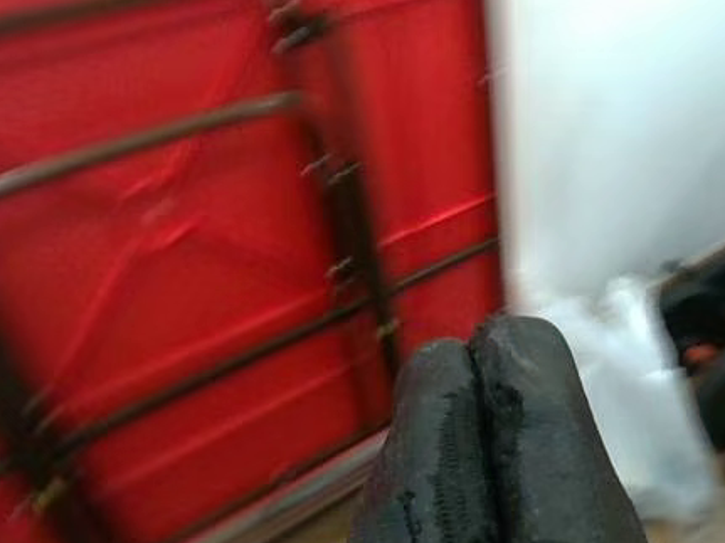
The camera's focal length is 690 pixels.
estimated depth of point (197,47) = 25 inches.
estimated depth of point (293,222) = 30 inches.
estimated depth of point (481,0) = 30 inches.
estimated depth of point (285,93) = 27 inches.
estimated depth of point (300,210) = 30 inches.
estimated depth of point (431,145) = 32 inches.
